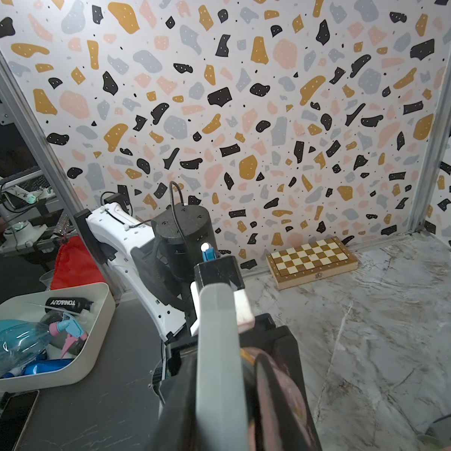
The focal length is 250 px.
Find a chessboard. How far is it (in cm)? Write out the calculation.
Position in the image: (303, 264)
Edge pixels: (272, 272), (350, 251)
Apparent size = sqrt((350 - 272)**2 + (272 - 251)**2) = 81 px
True size ~ 24.3 cm
Depth = focal length * true size / apparent size = 250 * 24.3 / 81 = 75.0 cm
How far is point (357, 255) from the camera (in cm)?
78.1
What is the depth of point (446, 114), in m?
0.668
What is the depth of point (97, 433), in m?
0.519
